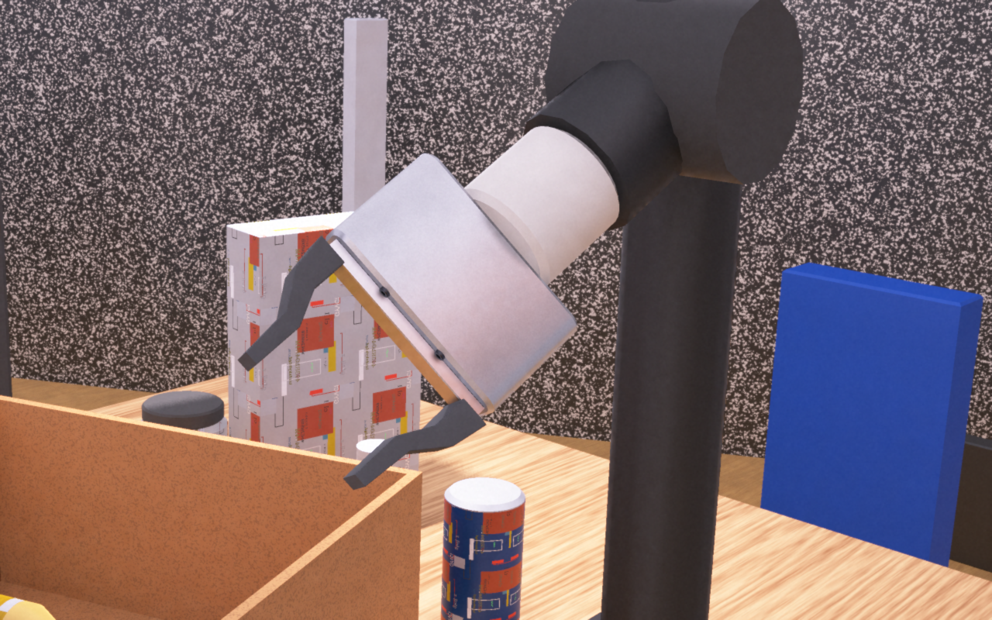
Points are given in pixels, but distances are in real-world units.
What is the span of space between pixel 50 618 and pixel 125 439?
14.9 centimetres

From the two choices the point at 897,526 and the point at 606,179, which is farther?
the point at 897,526

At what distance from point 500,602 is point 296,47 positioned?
122.24 inches

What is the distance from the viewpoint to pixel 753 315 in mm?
3910

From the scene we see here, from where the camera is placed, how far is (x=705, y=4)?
603 mm

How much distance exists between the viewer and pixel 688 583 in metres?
0.783

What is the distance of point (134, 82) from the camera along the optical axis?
4.130m

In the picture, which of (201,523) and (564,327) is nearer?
(564,327)

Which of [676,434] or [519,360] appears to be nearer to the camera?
[519,360]

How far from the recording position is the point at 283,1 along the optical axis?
397.5cm

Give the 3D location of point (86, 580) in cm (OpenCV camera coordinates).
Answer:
(-34.4, 22.7, 116.1)

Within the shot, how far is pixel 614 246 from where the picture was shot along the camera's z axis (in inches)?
155.37

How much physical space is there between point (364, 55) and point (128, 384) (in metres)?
1.336

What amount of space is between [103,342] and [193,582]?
11.128 ft

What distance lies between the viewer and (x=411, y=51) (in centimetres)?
393.3

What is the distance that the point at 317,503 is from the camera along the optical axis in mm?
1059

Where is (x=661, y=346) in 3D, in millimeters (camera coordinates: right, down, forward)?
(89, 19, 744)
